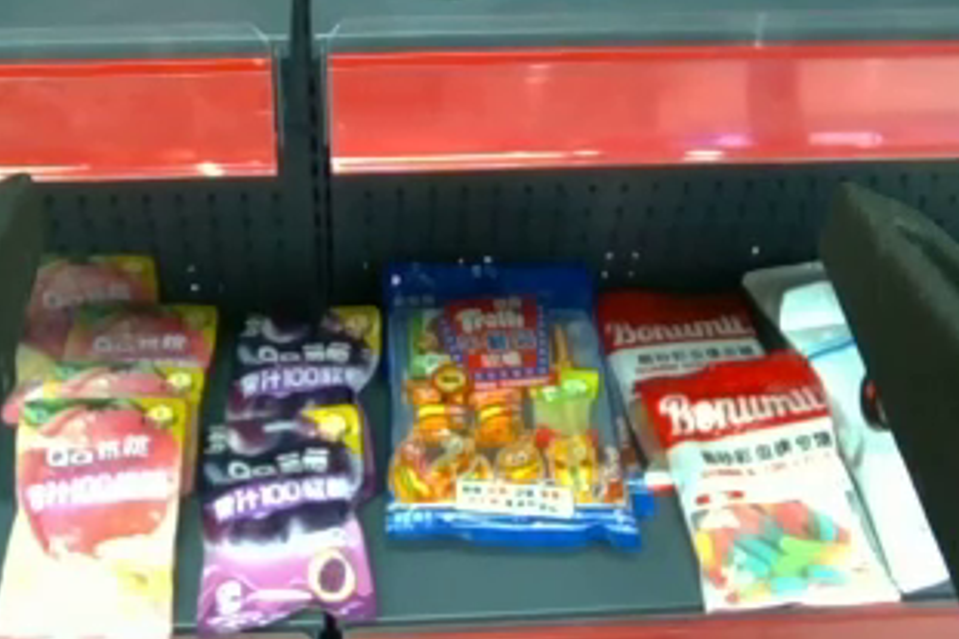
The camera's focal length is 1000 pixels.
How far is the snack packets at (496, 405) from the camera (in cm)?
69.9
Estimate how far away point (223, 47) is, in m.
0.33
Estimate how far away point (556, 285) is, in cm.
77.0
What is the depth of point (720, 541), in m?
0.64
